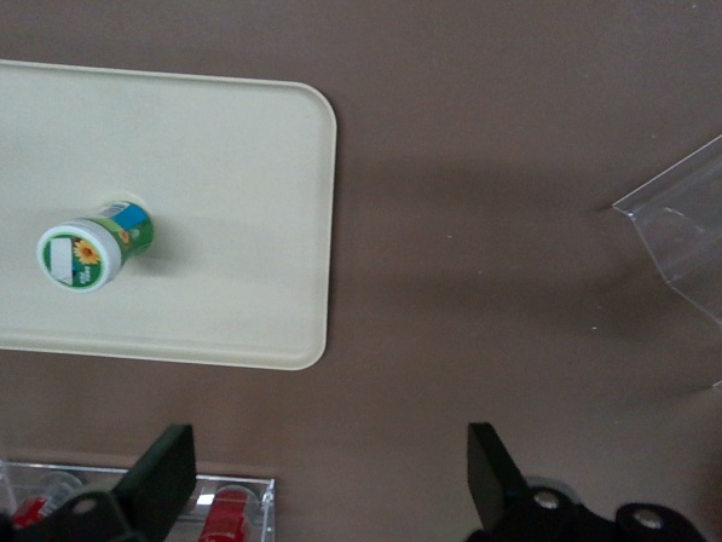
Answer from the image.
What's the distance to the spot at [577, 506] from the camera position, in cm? Approx. 9.4 cm
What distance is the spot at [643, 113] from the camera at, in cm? Approx. 37.9 cm
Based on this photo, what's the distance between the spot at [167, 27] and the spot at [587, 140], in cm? Approx. 35.2 cm
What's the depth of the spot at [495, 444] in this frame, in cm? Approx. 12.1 cm
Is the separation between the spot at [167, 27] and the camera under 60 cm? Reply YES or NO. YES
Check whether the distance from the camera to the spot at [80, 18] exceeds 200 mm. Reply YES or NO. YES
